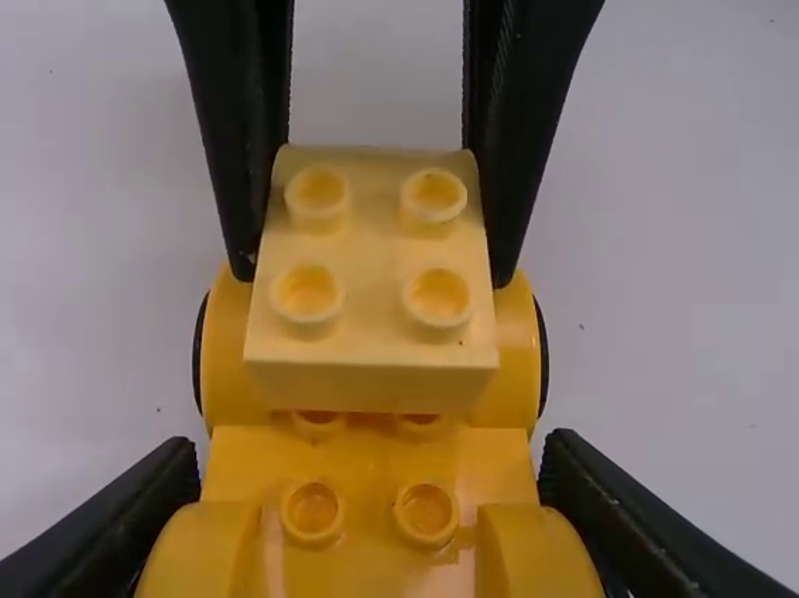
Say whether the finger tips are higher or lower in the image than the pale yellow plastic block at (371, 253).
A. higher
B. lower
B.
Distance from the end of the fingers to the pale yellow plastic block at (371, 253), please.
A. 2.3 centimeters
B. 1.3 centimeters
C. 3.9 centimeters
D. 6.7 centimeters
C.
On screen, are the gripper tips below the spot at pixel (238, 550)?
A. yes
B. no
B.
